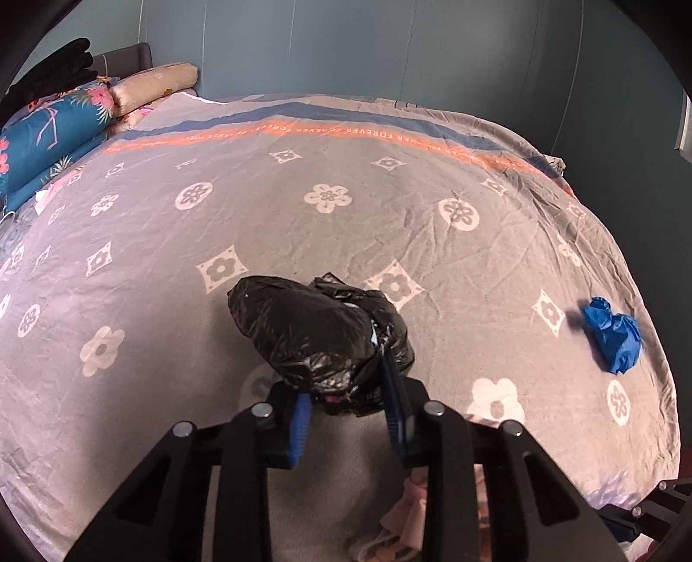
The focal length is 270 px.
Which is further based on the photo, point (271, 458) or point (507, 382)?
point (507, 382)

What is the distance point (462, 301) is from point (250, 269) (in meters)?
0.163

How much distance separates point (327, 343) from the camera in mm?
91

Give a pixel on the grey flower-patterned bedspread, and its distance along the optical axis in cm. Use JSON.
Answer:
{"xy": [389, 208], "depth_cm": 24.6}

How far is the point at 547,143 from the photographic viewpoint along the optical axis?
95.5cm

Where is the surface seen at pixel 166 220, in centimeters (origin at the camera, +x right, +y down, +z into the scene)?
(-18.6, -7.7, 22.3)

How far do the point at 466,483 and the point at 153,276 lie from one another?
241 mm

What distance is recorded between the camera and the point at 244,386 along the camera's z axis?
140 millimetres

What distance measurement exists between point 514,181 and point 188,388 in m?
0.486

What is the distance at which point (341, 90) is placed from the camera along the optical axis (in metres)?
1.085

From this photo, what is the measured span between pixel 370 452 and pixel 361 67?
4.878 ft

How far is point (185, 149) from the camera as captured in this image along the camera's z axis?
13.35 inches

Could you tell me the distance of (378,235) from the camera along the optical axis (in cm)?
22.3

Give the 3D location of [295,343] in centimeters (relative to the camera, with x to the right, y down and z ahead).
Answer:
(-1.7, 1.7, 8.9)

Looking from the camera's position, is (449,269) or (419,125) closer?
(449,269)

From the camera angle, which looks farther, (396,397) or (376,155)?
(376,155)

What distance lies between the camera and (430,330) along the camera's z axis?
17.3 centimetres

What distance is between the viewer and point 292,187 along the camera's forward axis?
26.1 cm
